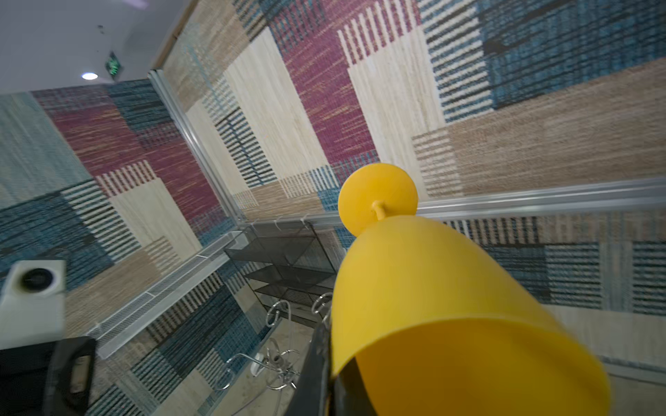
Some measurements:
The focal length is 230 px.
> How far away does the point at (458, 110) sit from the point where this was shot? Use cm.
40 centimetres
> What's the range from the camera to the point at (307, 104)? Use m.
0.53 metres
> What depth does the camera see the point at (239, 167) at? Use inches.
31 inches
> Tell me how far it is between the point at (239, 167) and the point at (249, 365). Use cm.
65 centimetres
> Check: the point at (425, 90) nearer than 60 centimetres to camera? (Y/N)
Y
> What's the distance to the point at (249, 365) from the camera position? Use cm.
82 centimetres
